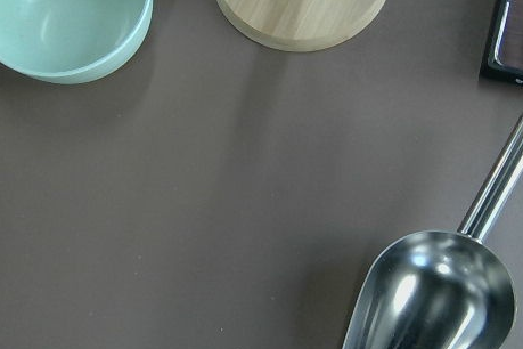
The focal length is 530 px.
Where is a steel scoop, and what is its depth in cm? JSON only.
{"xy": [424, 331], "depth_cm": 35.9}
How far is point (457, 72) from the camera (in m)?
0.41
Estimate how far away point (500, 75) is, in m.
0.40
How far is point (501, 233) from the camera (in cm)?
38.6
